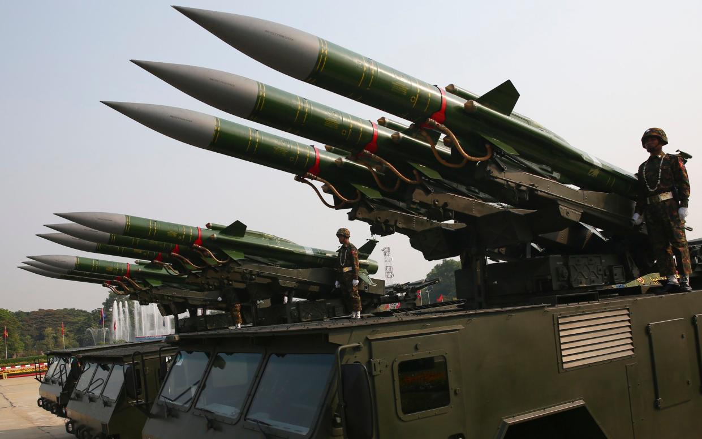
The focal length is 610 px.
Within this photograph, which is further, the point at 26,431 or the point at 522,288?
the point at 26,431

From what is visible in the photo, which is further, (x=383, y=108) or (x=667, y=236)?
(x=383, y=108)

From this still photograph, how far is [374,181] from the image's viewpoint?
352 inches

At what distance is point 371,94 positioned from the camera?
266 inches

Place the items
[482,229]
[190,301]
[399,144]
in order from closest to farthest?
[482,229] → [399,144] → [190,301]

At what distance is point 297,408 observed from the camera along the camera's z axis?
295 centimetres

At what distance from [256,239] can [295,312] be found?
181cm

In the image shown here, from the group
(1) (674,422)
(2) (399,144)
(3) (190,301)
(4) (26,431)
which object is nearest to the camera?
(1) (674,422)

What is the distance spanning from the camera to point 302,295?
13938mm

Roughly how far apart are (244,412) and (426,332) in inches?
41.6

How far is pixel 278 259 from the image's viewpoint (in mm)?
13648

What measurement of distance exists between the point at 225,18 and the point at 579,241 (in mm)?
4263

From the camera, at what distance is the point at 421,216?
901 cm

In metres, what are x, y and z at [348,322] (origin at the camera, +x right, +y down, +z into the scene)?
(-0.01, 0.57, 3.42)

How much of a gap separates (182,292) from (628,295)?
14.1 meters

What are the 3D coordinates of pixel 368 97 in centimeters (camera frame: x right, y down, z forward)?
(19, -135, 677)

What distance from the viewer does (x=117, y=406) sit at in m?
7.15

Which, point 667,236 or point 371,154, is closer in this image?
point 667,236

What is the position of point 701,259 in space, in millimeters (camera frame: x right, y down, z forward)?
(3248, 369, 5691)

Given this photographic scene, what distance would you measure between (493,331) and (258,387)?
130 cm

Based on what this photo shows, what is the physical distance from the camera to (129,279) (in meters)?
17.6

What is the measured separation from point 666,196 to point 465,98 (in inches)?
101

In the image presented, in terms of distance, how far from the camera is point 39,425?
37.1 ft
